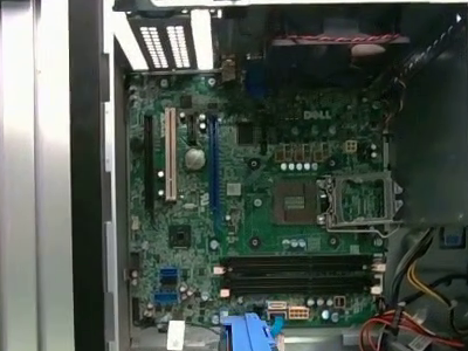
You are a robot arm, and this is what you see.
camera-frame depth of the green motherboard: 45.0 cm
